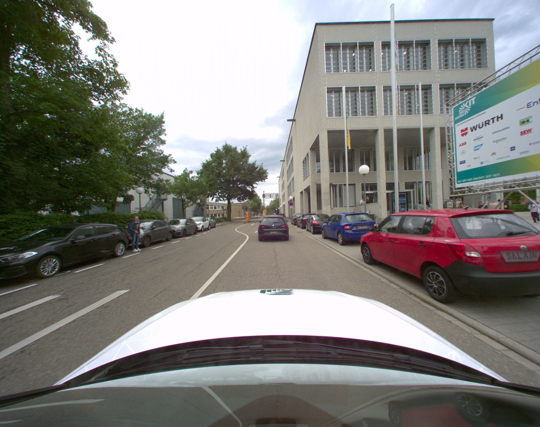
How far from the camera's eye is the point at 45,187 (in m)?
11.8

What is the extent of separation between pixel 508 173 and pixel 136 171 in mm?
21510

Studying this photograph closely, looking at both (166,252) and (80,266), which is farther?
(166,252)

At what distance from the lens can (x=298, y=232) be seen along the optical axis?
15.8 m

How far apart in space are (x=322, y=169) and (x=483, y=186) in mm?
13001

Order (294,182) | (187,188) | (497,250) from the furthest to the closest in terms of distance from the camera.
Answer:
(294,182), (187,188), (497,250)

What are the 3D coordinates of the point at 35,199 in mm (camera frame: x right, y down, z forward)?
(-12054, -628, 10233)

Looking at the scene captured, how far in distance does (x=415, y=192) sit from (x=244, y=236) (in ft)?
75.3

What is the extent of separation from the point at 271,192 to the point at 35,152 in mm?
32903

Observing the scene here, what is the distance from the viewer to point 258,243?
10573 mm

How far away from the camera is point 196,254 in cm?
809

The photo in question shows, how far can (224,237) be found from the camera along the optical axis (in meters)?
13.6

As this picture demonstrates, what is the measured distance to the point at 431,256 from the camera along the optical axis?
11.3ft

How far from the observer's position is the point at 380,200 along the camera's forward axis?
19.2 metres

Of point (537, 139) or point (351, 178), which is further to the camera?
point (351, 178)

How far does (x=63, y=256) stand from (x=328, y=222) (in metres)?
10.4

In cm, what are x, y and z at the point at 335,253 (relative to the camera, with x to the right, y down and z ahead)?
(231, 153, 759)

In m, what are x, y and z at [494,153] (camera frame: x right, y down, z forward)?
(6.82, -1.78, 6.24)

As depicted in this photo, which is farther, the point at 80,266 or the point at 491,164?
the point at 80,266

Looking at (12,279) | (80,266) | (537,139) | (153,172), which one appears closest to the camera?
(537,139)

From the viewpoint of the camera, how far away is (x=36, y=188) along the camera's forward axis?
1027 cm

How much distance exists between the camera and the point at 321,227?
11875 mm

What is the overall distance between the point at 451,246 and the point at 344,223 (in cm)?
577
